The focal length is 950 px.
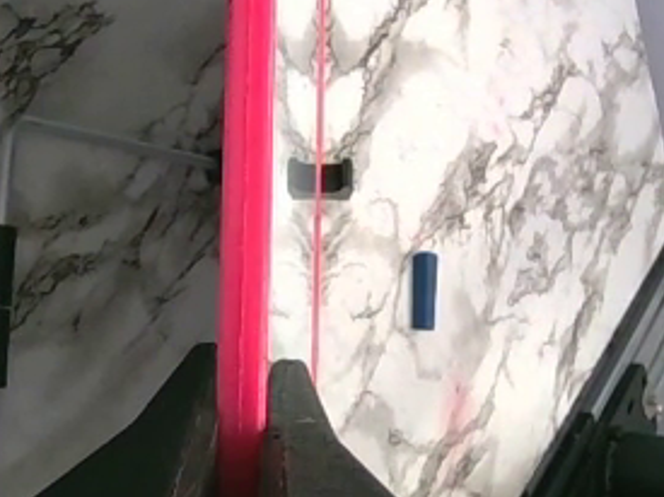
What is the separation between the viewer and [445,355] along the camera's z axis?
542 millimetres

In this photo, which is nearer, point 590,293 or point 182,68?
point 182,68

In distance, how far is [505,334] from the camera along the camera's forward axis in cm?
60.2

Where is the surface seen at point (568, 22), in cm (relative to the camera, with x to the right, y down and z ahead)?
(17.0, -16.3, 69.5)

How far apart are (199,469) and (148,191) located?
277 millimetres

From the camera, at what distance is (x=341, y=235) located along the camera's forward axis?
0.465 metres

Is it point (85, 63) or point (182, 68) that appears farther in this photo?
point (182, 68)

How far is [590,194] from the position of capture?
717mm

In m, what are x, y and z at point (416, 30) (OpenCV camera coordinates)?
(0.046, -0.120, 0.524)

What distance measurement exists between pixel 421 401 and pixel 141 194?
8.91 inches

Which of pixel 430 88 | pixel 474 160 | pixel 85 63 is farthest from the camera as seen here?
pixel 474 160

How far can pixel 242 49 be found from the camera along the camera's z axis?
116 millimetres

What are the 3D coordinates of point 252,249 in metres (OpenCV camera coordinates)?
(-0.010, 0.000, 0.115)

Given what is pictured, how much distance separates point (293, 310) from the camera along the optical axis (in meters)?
0.431

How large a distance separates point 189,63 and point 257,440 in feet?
0.980

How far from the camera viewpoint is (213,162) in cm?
39.2

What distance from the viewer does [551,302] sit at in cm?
65.7

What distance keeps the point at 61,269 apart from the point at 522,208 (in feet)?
1.213

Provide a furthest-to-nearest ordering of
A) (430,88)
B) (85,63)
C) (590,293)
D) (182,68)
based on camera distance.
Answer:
(590,293) > (430,88) > (182,68) > (85,63)

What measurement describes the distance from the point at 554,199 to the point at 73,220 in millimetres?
412

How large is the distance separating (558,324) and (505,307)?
82 mm

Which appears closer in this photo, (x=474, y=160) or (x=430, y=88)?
(x=430, y=88)

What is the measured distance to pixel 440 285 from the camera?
1.769 feet
